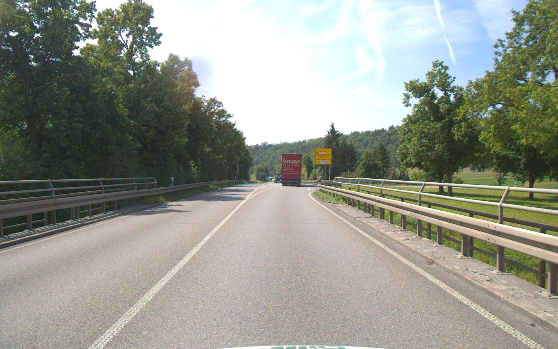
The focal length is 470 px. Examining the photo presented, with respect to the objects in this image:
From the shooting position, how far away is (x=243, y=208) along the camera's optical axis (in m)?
20.1

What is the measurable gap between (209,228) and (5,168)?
948 cm

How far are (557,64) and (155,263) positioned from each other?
26727 millimetres

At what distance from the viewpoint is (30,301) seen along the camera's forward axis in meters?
5.70

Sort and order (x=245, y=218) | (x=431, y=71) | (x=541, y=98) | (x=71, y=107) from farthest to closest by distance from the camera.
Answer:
(x=431, y=71) → (x=541, y=98) → (x=71, y=107) → (x=245, y=218)

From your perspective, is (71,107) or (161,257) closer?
(161,257)

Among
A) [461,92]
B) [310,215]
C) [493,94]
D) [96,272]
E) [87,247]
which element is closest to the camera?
[96,272]

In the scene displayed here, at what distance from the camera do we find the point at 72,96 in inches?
905

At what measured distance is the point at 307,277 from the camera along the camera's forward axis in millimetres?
6983

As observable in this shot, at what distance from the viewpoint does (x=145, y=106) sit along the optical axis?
2948 centimetres

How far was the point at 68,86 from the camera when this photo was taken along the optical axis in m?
23.1

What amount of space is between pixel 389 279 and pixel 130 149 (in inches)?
913

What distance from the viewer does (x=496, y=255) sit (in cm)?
743

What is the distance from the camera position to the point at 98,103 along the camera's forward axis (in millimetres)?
22121

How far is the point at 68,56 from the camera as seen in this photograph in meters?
23.7

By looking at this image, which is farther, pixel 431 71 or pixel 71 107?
pixel 431 71

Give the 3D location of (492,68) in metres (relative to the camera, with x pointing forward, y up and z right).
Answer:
(32.69, 6.83, 14.58)

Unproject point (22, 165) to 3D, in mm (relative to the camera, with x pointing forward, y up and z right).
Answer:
(17492, 229, -9739)

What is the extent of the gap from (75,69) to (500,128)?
27.0 metres

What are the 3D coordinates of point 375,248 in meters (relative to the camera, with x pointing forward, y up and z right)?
(9.73, -1.51, 1.90)

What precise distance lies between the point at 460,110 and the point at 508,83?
19.4 ft

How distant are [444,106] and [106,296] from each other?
4009 centimetres
